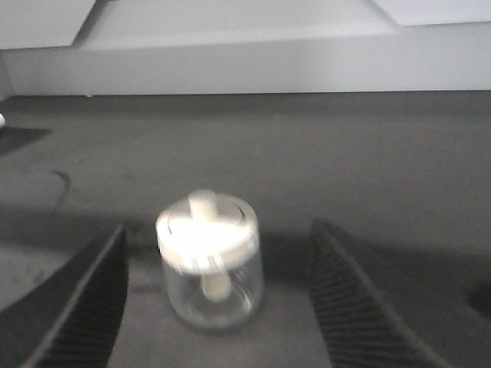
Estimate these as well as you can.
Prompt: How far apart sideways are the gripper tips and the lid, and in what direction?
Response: About 2 mm to the left.

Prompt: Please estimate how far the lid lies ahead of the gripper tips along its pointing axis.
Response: Roughly 182 mm.

